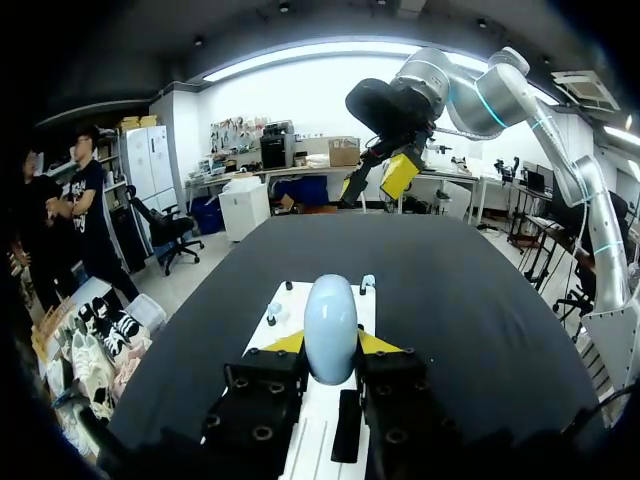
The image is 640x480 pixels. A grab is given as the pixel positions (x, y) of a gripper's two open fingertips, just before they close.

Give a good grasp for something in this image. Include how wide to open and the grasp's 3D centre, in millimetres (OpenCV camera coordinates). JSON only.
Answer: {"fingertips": [[352, 286], [381, 294]], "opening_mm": 50, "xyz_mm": [50, 59, 320]}

